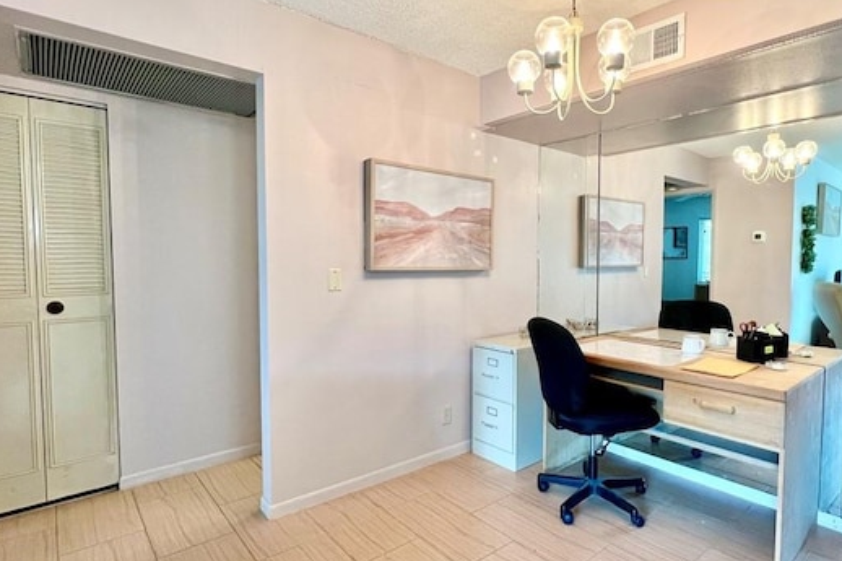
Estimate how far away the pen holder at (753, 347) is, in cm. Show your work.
Edges: (736, 347), (775, 347)
Actual size ≈ 19.4 cm
Size in the image = 775 − 736 = 39 px
Focal length ≈ 470 px
Distance = focal length × actual size / size in the image = 470 × 19.4 / 39 = 233.8 cm
